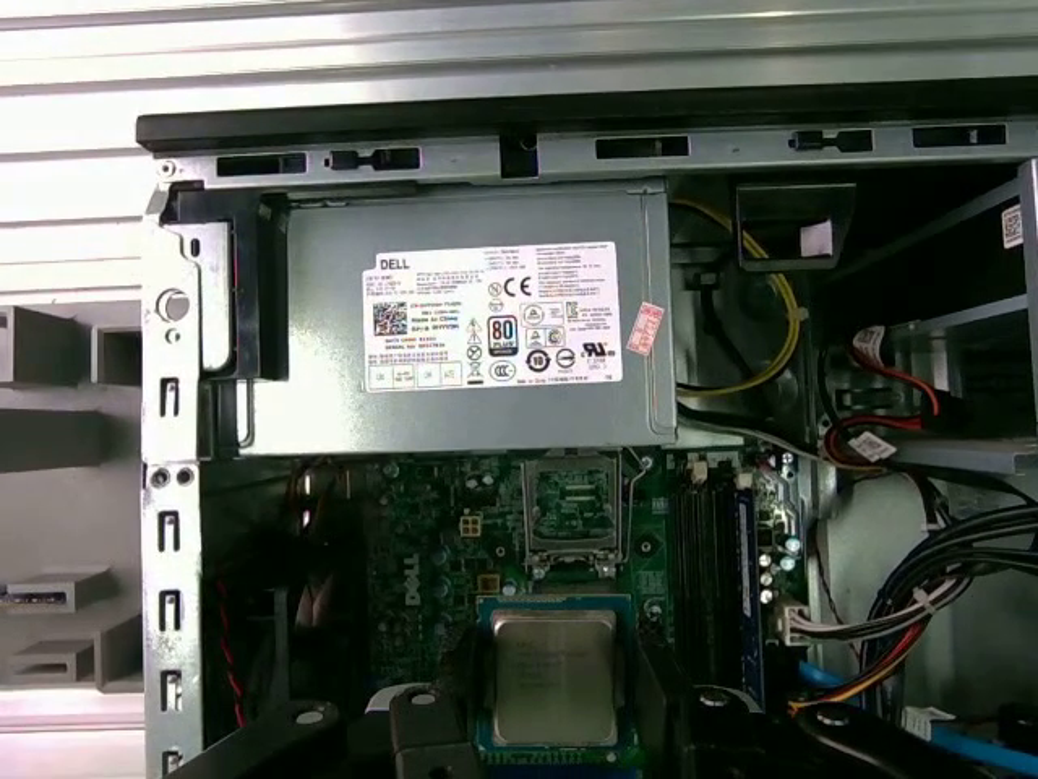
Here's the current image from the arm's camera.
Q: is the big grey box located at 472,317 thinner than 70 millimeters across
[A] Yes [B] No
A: B
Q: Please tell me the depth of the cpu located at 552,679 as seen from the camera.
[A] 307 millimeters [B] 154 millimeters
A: B
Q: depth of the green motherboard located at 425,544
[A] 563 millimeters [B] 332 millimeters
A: B
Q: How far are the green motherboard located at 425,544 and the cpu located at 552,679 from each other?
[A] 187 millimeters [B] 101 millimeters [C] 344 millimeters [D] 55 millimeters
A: A
